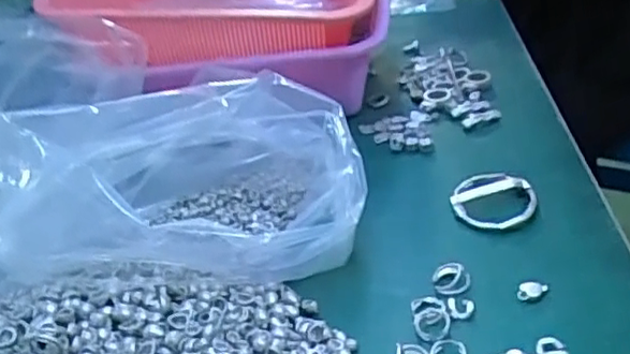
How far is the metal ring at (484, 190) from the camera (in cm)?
49.5
